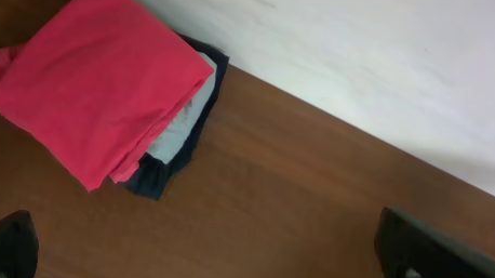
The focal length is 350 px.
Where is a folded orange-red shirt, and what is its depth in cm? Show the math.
Location: (102, 76)
Edge pixels: (38, 140), (148, 11)
Apparent span = √((148 − 38)² + (140 − 11)²) = 170 px
Physical span ≈ 21.9 cm
Distance from the camera = focal length × physical span / apparent span = 350 × 21.9 / 170 = 45.1 cm
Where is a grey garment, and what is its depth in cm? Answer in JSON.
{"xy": [178, 134], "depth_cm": 48.0}
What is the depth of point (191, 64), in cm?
47.3
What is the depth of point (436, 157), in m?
0.643
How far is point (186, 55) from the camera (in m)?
0.473
